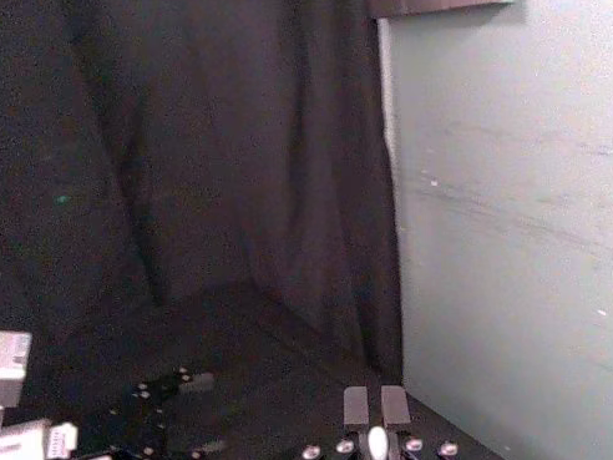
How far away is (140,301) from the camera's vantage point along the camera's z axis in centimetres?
91.6

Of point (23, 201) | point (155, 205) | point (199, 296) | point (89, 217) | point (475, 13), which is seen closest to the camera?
point (475, 13)

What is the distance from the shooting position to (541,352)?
2.623 feet

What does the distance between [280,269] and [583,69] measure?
0.644 metres

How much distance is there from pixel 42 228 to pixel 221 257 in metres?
0.310

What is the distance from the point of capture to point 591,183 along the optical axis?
64.7cm

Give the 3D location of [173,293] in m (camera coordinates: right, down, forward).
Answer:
(-0.250, 0.120, 0.952)

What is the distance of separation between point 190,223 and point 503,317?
58.9 centimetres

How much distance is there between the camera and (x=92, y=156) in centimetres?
80.2

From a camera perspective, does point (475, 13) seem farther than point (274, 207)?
No

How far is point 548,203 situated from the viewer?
709mm

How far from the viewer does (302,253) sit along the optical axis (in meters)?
1.002

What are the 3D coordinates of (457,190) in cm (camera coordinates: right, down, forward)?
(26.6, -7.0, 84.4)

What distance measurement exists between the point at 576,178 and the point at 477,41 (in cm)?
25.5

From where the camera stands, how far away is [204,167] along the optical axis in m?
0.899

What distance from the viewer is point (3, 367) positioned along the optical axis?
36.1 cm

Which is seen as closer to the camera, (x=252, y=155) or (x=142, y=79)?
(x=142, y=79)

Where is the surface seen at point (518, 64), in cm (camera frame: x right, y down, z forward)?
(30.8, -24.1, 68.3)

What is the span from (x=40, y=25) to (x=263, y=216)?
0.470 m

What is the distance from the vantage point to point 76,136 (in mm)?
782

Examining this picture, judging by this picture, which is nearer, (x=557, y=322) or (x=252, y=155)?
(x=557, y=322)

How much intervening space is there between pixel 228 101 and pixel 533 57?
500 mm

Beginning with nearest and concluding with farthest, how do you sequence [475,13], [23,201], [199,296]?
[475,13], [23,201], [199,296]
